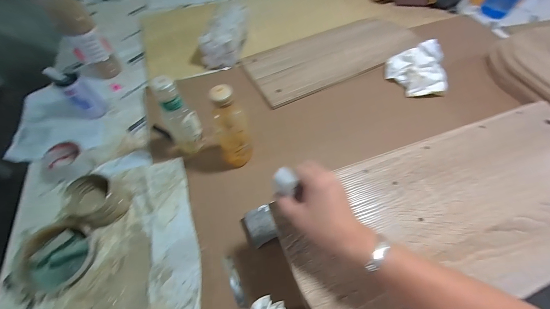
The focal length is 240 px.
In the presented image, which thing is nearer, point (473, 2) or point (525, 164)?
point (525, 164)

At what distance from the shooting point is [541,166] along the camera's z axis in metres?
0.408

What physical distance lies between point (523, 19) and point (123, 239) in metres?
1.571

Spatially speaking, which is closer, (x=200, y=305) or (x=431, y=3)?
(x=200, y=305)

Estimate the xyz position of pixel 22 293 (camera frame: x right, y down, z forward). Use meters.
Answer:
(-0.432, 0.237, 0.411)

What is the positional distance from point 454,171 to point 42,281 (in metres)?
0.756

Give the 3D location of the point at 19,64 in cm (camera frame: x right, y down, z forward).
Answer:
(-116.0, -40.9, 109.3)

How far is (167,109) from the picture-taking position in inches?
18.61

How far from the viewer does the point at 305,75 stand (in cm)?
73.5

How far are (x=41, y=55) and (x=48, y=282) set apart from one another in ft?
3.804

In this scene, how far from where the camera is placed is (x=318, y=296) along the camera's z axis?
30.5cm

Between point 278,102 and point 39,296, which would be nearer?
point 39,296

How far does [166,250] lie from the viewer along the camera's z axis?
18.21 inches

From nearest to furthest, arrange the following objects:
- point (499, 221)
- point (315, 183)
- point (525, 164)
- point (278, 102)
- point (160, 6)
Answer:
point (315, 183) → point (499, 221) → point (525, 164) → point (278, 102) → point (160, 6)

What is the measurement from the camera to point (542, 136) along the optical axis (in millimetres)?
438

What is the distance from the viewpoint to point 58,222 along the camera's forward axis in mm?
479

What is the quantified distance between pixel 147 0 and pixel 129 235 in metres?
0.975

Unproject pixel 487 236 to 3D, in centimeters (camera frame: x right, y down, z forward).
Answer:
(30.4, 11.8, 34.5)

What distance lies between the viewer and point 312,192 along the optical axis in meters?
0.296

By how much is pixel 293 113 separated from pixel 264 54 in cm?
24.4

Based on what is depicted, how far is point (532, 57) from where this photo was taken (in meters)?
0.640

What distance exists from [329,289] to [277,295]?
0.160 m

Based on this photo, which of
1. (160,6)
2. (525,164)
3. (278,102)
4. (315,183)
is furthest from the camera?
(160,6)
